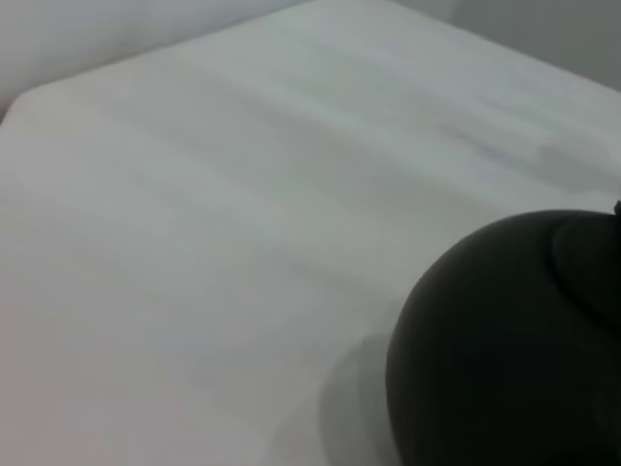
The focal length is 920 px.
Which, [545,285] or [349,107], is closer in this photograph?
[545,285]

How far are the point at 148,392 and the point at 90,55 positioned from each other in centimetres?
24.8

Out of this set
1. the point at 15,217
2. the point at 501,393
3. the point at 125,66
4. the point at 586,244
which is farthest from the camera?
the point at 125,66

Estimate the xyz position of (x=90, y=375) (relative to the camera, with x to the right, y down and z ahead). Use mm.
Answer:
(-72, 47, 304)

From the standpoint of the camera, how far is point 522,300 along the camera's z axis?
0.846 feet

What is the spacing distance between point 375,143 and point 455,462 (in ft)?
0.926

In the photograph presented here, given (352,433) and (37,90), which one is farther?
(37,90)

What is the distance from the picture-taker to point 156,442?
0.941ft

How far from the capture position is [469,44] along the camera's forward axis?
705 mm

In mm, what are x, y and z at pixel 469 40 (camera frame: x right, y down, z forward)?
(121, -147, 716)

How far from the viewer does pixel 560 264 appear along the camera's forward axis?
0.869 feet

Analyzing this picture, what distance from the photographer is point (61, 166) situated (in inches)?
16.06

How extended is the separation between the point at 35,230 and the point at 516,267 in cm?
19.2

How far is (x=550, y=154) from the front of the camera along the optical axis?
563 mm

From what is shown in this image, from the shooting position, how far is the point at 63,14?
456 millimetres

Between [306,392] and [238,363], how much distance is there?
26mm

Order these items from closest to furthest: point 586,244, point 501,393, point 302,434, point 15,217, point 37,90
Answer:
point 501,393 → point 586,244 → point 302,434 → point 15,217 → point 37,90

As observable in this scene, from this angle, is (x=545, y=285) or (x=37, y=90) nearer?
(x=545, y=285)

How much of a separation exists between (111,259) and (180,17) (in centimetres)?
23.0

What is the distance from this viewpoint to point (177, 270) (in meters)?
0.366

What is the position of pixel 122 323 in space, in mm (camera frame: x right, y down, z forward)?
(-67, 33, 329)

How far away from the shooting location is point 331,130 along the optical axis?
51.4 centimetres
